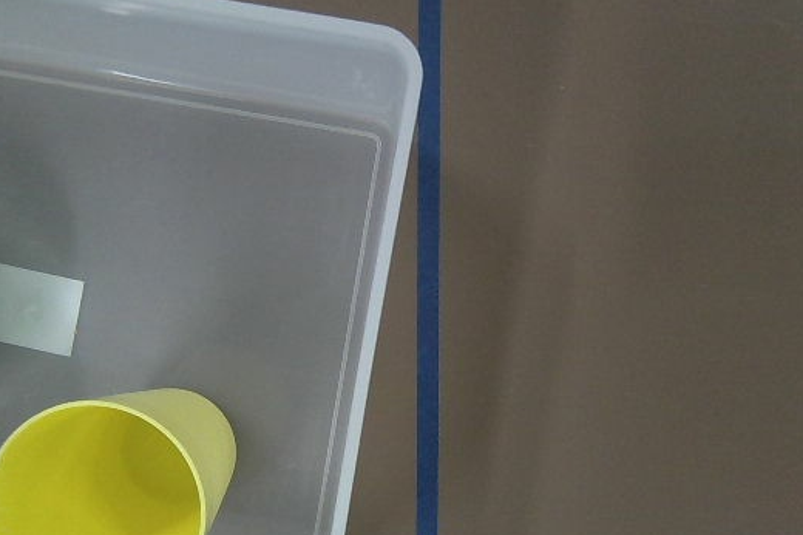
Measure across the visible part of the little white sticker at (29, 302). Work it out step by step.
Physical size ≈ 3.5 cm
Endpoints: (21, 345), (36, 271)
Apparent size = √((36 − 21)² + (345 − 271)²) = 76 px
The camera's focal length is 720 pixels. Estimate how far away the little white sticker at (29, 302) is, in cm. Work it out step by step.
Depth = focal length × physical size ÷ apparent size = 720 × 3.5 ÷ 76 = 33.2 cm
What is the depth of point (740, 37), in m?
0.316
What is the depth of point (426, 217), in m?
0.321
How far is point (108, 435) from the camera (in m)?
0.316
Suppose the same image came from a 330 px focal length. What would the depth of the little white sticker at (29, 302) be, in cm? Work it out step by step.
Depth = focal length × physical size ÷ apparent size = 330 × 3.5 ÷ 76 = 15.2 cm
